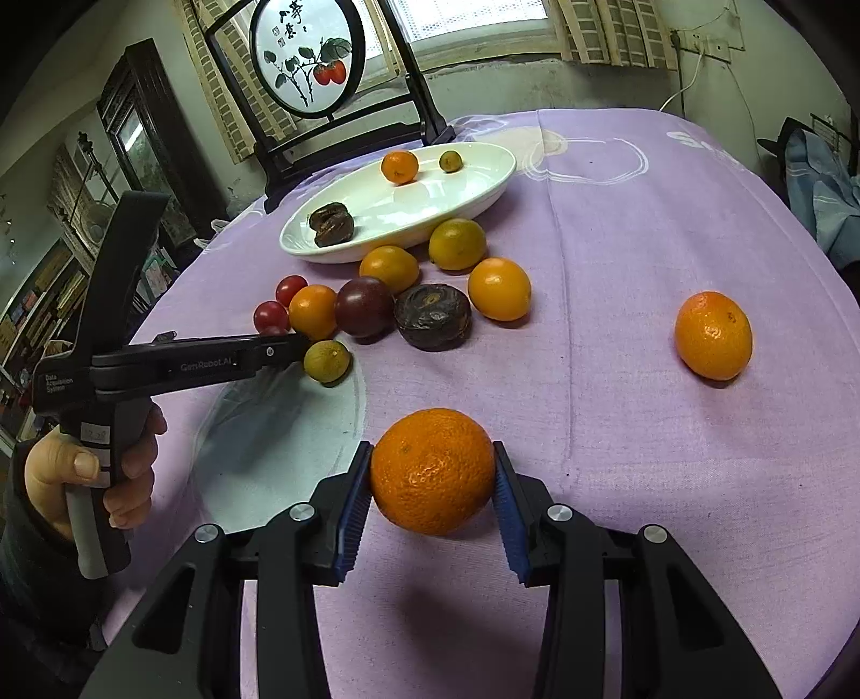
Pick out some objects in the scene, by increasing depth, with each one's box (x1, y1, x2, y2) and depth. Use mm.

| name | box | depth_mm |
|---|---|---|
| dark brown dried fruit | [395, 284, 471, 351] | 175 |
| red cherry tomato | [275, 275, 308, 309] | 255 |
| dark brown dried fruit | [314, 212, 354, 247] | 284 |
| dark brown dried fruit | [308, 202, 348, 231] | 306 |
| white oval plate | [280, 142, 516, 263] | 324 |

